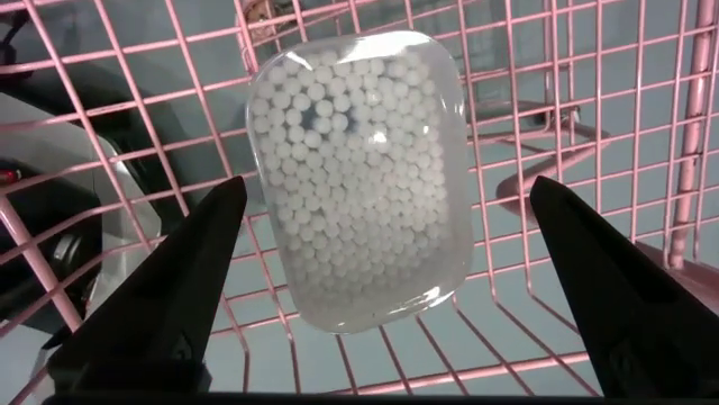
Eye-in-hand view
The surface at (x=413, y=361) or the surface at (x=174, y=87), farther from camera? The surface at (x=413, y=361).
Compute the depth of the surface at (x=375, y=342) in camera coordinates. 965 mm.
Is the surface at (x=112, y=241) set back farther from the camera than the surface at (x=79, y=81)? No.
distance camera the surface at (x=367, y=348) 969 mm.
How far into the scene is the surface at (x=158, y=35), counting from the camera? 715 mm.
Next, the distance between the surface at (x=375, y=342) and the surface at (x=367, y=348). 26 mm.
